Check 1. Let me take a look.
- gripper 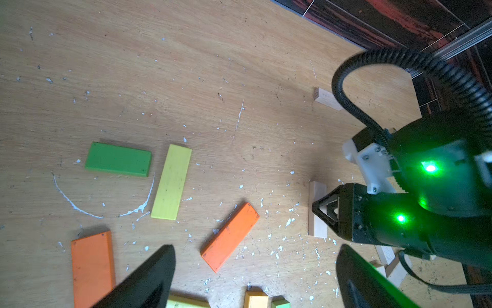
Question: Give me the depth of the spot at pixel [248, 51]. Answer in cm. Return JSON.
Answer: {"value_cm": 35}

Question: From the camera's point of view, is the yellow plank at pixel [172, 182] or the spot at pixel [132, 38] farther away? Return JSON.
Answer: {"value": "spot at pixel [132, 38]"}

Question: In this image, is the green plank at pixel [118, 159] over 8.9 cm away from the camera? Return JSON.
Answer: {"value": true}

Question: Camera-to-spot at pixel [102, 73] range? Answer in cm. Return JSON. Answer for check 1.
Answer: {"value_cm": 23}

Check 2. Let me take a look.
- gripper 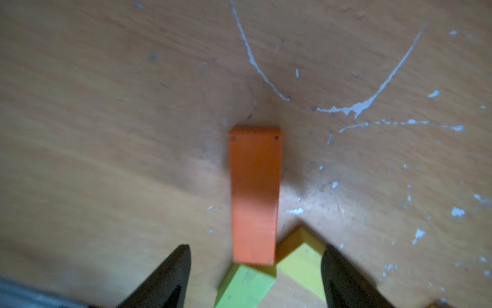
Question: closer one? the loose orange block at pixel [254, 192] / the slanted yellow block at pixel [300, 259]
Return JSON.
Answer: {"value": "loose orange block"}

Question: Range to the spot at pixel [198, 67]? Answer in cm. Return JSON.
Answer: {"value_cm": 9}

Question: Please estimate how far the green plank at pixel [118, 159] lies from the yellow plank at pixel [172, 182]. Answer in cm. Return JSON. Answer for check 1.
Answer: {"value_cm": 6}

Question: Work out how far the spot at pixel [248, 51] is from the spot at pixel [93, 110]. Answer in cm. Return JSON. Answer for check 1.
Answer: {"value_cm": 27}

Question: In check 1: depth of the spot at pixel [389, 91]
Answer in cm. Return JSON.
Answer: {"value_cm": 55}

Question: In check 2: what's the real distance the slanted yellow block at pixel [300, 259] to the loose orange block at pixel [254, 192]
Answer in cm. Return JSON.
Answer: {"value_cm": 6}

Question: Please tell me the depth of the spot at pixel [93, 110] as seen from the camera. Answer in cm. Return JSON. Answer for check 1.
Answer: {"value_cm": 22}

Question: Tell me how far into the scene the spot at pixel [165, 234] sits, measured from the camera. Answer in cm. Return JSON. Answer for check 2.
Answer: {"value_cm": 13}

